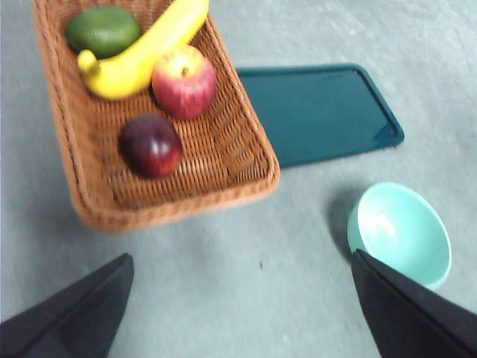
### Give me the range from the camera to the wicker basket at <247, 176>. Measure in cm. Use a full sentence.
The estimated depth of the wicker basket at <247, 176> from the camera is 36.8 cm.

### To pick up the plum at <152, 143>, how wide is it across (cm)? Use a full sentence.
Width-wise, the plum at <152, 143> comes in at 5.6 cm.

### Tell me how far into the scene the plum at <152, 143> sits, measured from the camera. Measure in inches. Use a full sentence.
From the viewpoint of this photo, the plum at <152, 143> is 12.3 in away.

